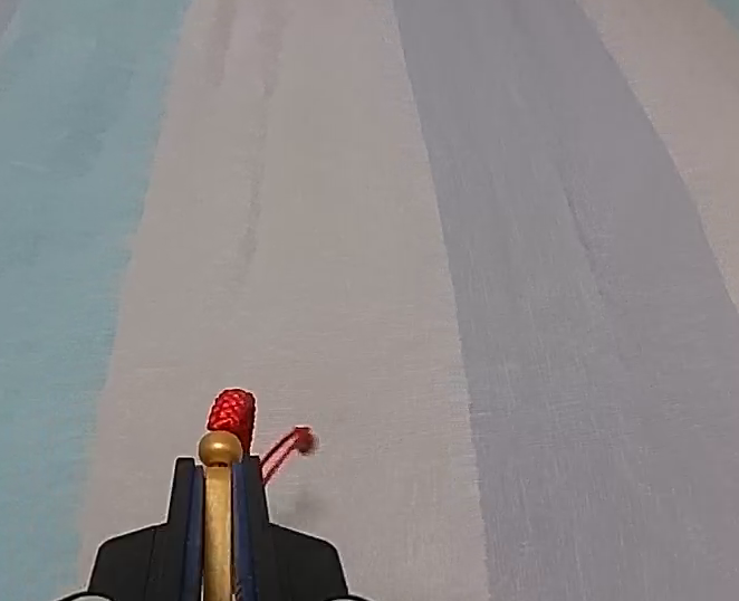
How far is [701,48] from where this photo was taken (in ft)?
1.492

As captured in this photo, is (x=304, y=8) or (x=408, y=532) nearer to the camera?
(x=408, y=532)

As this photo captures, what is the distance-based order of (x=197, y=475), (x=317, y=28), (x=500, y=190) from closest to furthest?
1. (x=197, y=475)
2. (x=500, y=190)
3. (x=317, y=28)

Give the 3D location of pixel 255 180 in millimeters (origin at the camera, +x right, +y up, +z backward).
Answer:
(-58, 62, -346)

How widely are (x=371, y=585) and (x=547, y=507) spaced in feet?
0.241

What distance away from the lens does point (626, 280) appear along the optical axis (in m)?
0.316

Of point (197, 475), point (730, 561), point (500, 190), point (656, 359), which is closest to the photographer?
point (197, 475)

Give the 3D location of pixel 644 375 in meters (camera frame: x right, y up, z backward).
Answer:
(0.123, -0.032, -0.287)

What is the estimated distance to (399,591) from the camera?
23.0cm

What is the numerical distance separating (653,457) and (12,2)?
0.545 m

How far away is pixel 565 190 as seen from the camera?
35.1 cm

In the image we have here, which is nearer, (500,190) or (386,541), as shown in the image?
(386,541)

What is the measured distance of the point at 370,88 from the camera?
39.7cm

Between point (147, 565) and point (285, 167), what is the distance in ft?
0.938

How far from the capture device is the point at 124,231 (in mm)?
324

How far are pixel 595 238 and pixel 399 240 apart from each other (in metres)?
0.100

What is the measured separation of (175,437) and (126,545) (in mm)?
172

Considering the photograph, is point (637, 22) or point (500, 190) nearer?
point (500, 190)

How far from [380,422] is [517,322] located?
79 mm

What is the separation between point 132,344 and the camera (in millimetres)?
283

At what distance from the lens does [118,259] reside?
12.29 inches

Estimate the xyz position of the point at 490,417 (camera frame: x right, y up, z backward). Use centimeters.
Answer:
(5.0, -4.6, -27.1)

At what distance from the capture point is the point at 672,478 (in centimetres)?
25.9
